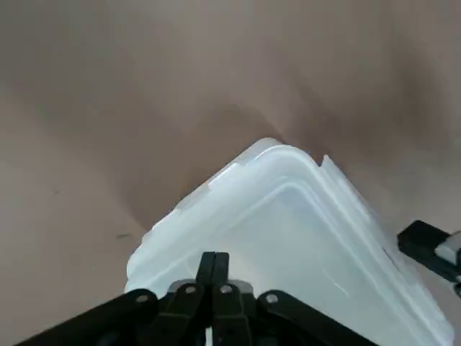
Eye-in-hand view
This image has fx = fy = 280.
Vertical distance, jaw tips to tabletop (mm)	140
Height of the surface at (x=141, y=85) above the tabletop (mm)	0
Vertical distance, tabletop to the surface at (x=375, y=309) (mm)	57
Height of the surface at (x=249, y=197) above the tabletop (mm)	127
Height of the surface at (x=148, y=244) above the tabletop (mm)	111
